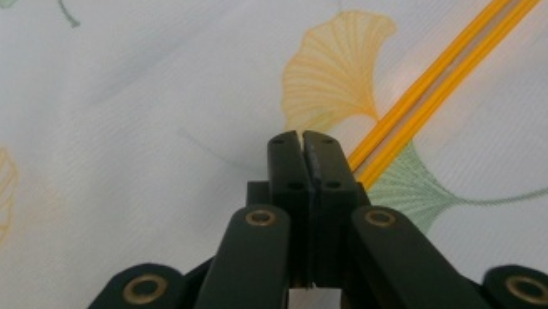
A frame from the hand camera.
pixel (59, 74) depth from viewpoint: 13 centimetres
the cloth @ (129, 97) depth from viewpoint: 13 centimetres
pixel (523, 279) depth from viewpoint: 6 centimetres
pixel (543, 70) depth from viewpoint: 13 centimetres
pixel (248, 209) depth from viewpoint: 7 centimetres
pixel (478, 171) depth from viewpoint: 11 centimetres
